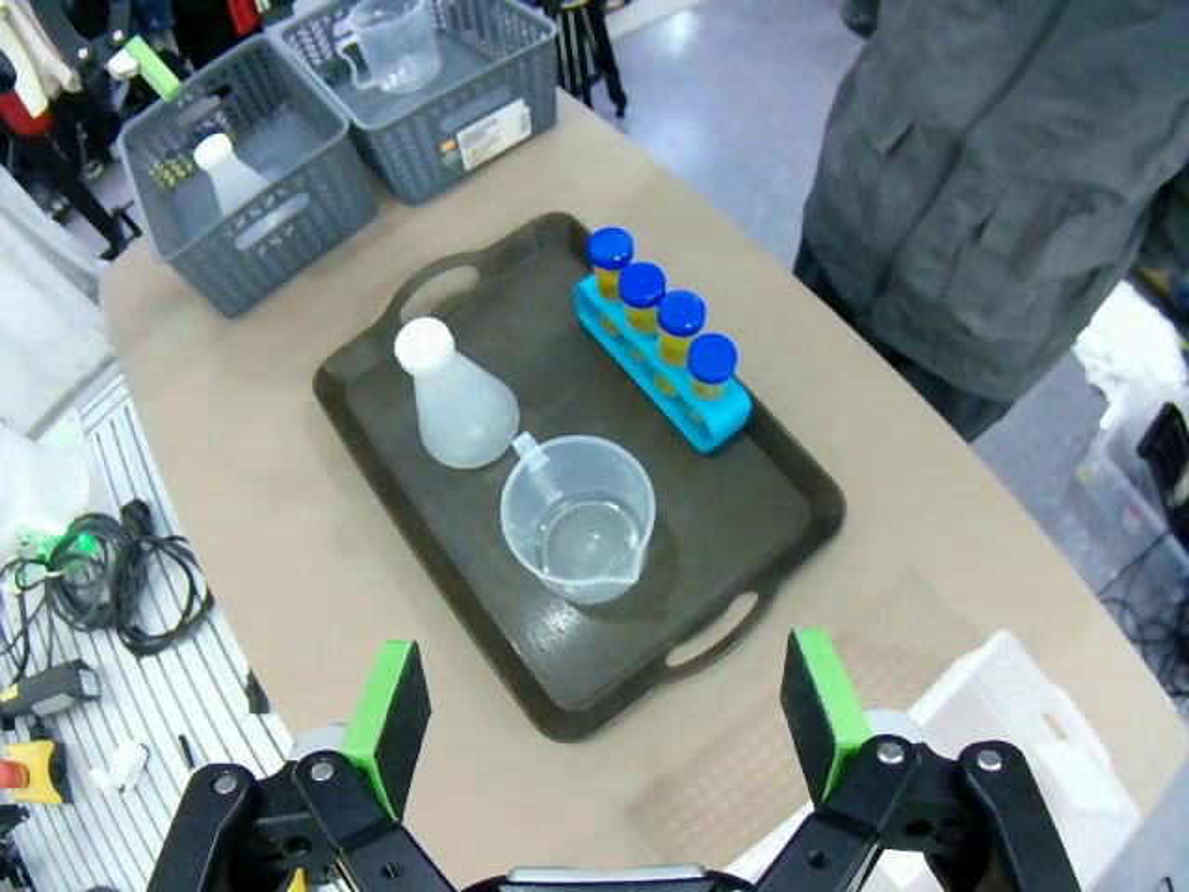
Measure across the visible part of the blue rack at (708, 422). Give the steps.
Physical size: about 17.4 cm
Opposite edges: (583, 280), (734, 432)
Size in pixels = sqrt((734 - 583)^2 + (432 - 280)^2) = 214 px
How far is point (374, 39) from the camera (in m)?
0.637
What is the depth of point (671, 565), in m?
0.508
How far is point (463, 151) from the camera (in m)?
0.635
